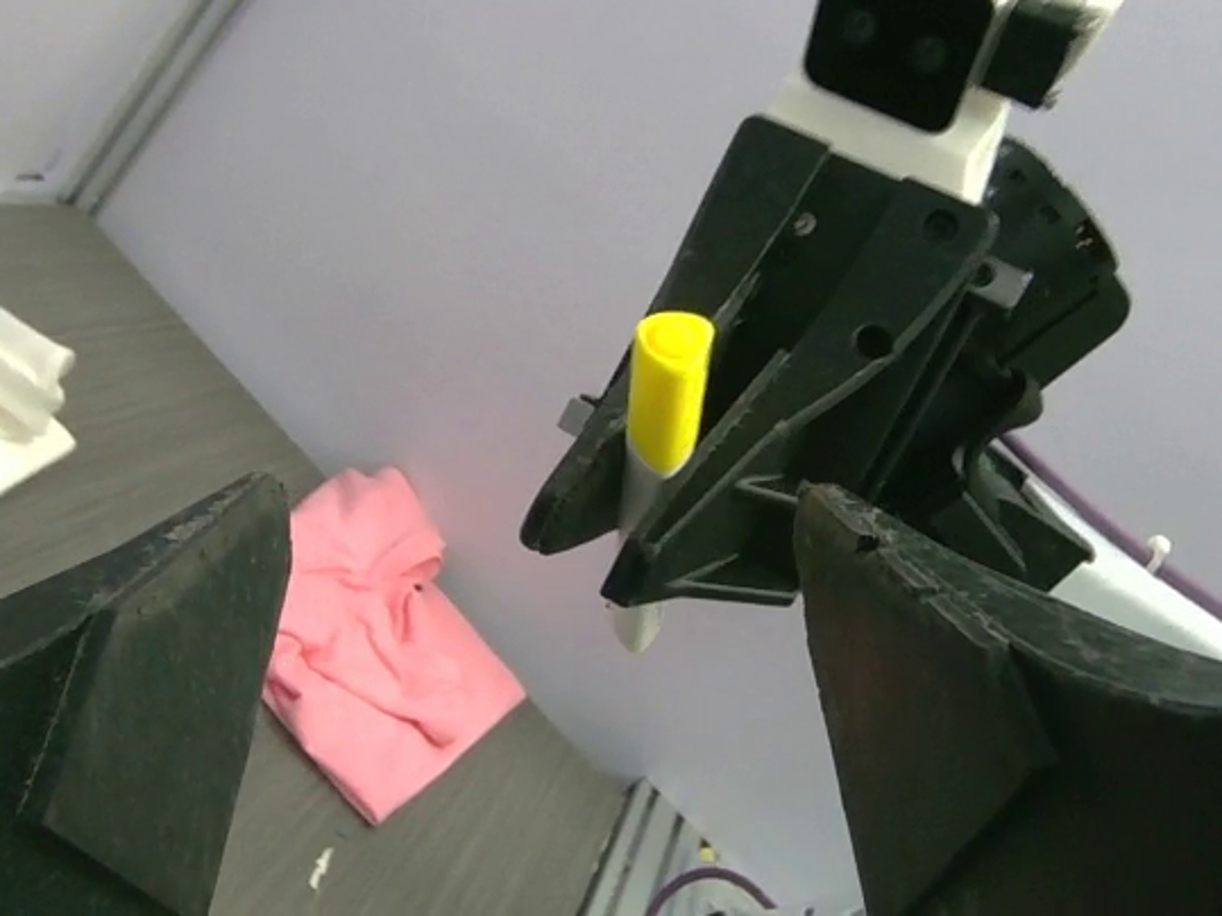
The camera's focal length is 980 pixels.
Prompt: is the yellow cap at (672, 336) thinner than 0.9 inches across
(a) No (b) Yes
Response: b

